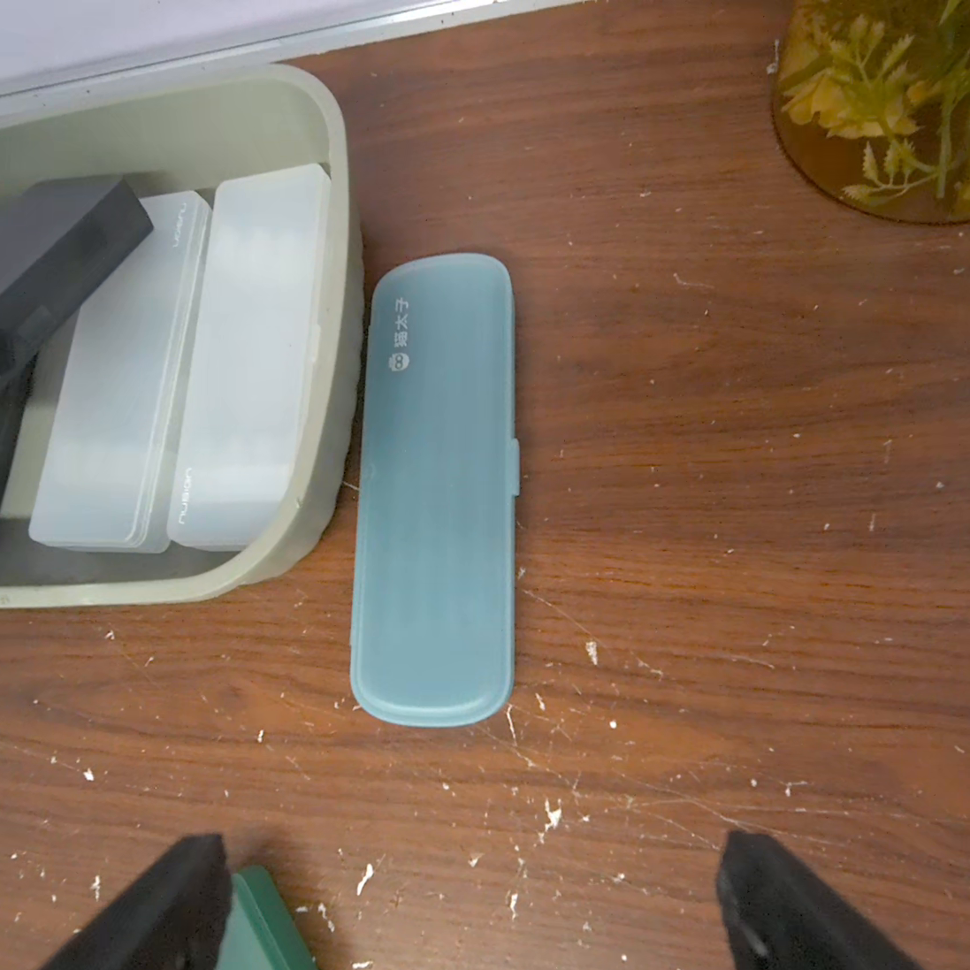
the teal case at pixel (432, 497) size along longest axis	22cm
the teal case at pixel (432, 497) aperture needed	8cm
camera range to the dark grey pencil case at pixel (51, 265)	32cm
